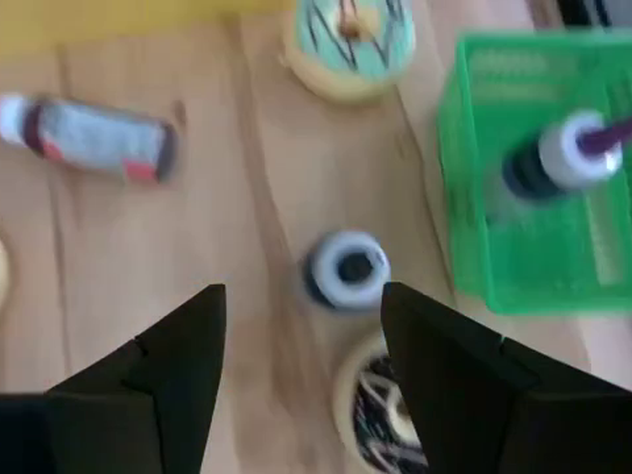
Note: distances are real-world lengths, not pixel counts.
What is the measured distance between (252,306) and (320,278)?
0.095 m

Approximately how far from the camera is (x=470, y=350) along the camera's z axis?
7.2 cm

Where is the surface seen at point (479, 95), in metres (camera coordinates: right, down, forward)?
(0.105, -0.092, 0.287)

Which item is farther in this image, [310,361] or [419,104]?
[419,104]

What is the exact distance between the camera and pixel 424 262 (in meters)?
0.272

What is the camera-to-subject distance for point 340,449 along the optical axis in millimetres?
244

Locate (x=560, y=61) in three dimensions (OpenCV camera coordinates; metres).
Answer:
(0.142, -0.103, 0.262)

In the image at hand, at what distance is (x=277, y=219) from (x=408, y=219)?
83mm

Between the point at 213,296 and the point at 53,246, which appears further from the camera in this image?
the point at 53,246

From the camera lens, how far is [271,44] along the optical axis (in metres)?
0.282

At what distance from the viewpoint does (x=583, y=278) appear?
0.929 feet

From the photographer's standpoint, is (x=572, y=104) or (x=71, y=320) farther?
(x=572, y=104)

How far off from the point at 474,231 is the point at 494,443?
0.173 meters

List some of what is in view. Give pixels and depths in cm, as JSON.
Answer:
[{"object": "small white-capped dark bottle", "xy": [348, 269], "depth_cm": 16.4}, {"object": "chocolate-striped donut", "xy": [383, 408], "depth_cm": 22.4}, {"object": "dark dropper bottle", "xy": [572, 150], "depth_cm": 19.0}]

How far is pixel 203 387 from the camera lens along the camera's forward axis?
8.1cm

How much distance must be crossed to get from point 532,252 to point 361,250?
0.167 meters

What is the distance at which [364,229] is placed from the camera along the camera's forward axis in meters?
0.269

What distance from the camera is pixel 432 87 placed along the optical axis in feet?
0.966
